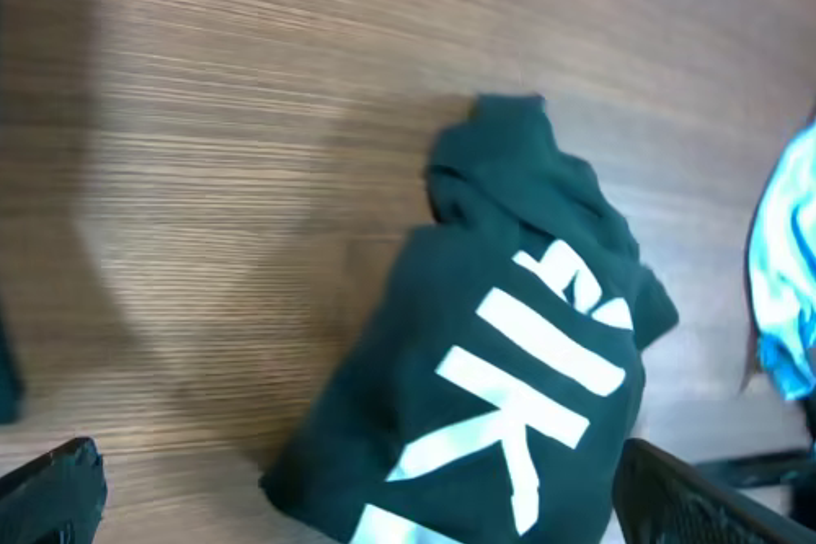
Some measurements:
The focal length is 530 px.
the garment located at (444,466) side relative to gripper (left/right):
right
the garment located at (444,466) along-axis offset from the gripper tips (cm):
8.8
